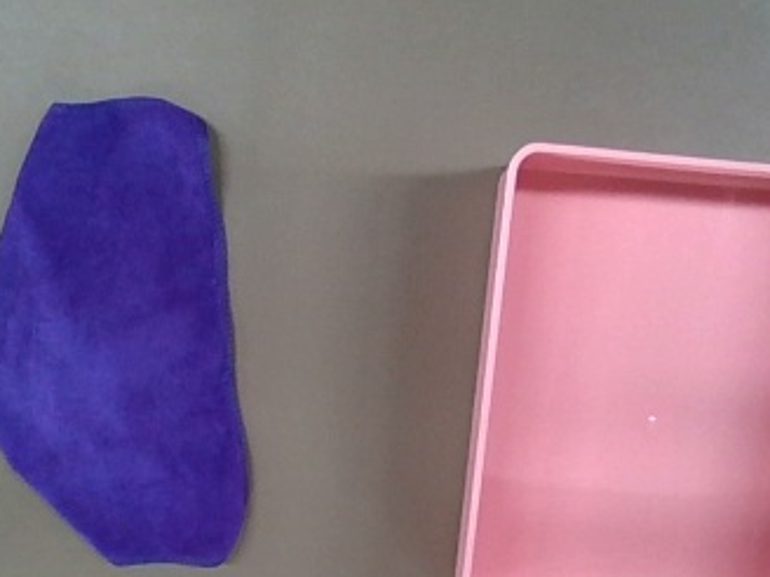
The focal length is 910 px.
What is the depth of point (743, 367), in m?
0.563
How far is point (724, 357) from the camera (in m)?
0.561
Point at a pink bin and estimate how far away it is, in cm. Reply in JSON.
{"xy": [717, 355], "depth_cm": 56.1}
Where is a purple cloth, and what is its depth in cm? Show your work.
Position in the image: (95, 371)
Endpoints: (68, 105), (113, 561)
Apparent size = √((113 - 68)² + (561 - 105)²) = 458 px
Physical size ≈ 28.8 cm
Distance from the camera = focal length × physical size / apparent size = 910 × 28.8 / 458 = 57.2 cm
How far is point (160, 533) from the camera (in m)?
0.598
